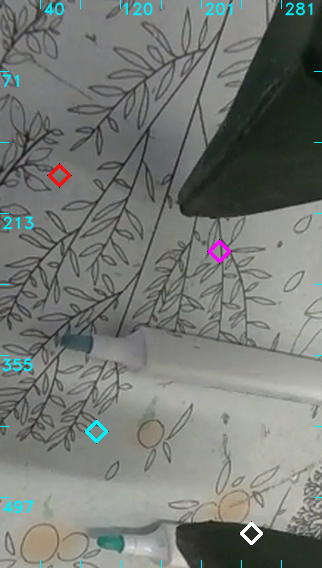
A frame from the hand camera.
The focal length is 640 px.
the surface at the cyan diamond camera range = 16 cm.
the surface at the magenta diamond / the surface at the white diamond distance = 7 cm.
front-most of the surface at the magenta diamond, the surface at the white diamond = The surface at the white diamond.
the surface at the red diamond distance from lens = 15 cm.
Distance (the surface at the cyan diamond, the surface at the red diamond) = 7 cm.
